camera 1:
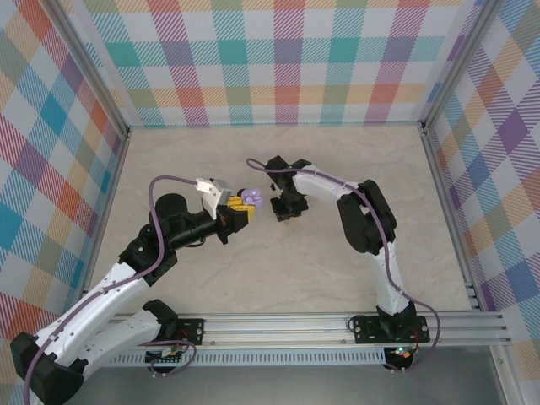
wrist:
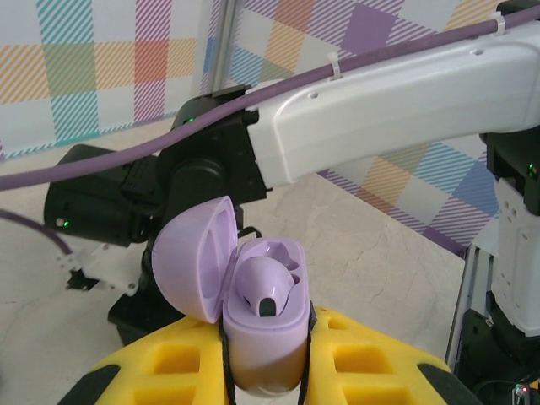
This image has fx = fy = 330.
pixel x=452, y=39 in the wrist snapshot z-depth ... 0.196 m
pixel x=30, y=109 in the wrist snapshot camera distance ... 0.553 m
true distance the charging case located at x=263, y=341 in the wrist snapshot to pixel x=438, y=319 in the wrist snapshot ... 0.543 m
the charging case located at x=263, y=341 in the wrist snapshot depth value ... 0.067 m
